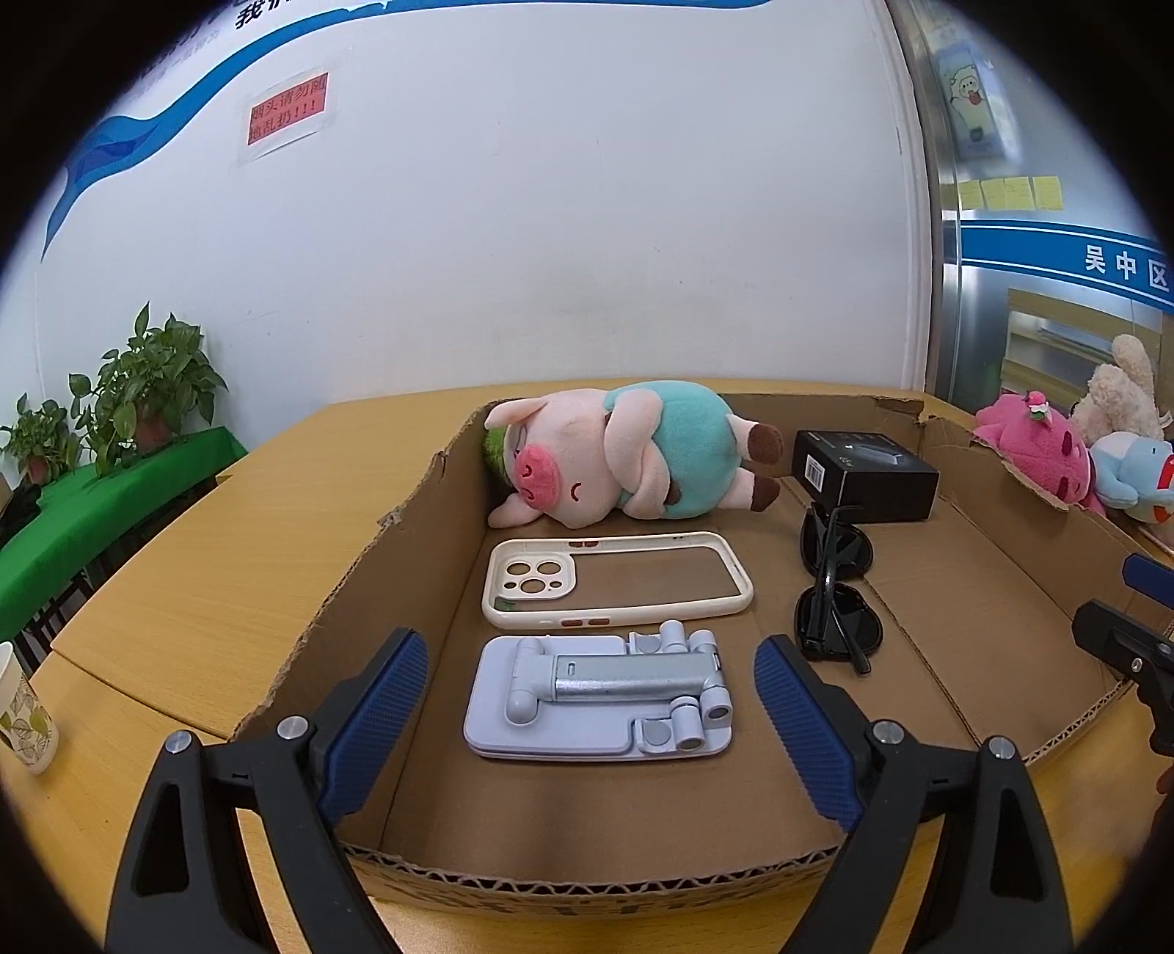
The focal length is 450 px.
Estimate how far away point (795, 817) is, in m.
0.12
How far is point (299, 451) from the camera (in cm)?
54.8
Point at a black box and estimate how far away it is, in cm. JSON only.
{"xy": [870, 472], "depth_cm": 28.3}
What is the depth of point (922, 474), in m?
0.28
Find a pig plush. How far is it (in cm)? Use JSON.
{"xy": [658, 448], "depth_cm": 27.9}
